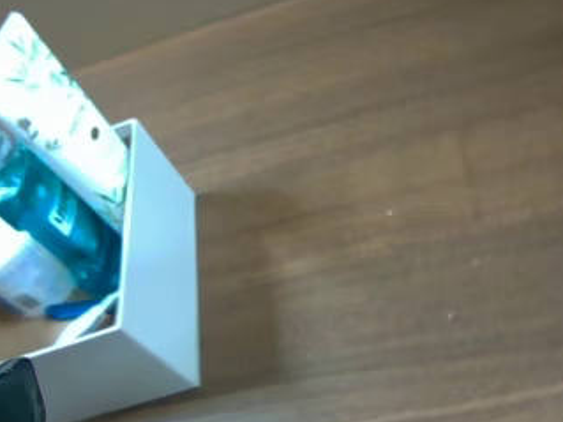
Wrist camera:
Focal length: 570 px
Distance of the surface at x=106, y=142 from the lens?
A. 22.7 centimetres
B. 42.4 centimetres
B
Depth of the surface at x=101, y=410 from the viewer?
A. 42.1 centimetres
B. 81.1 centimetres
A
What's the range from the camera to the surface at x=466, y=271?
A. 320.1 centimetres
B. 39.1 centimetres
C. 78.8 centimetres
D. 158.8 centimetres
B
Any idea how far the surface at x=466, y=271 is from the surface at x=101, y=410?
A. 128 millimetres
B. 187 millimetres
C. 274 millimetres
C
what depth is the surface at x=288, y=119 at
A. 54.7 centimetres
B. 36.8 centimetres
A
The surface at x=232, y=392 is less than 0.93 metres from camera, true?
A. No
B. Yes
B
